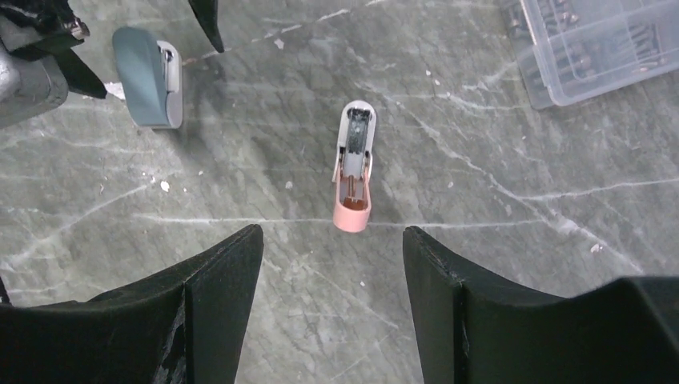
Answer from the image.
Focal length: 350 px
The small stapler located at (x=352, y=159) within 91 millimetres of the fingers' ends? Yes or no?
no

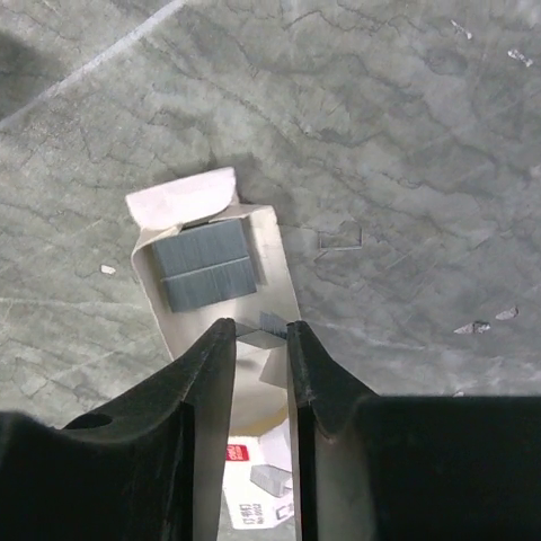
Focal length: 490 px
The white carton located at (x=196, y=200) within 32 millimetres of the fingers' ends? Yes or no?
no

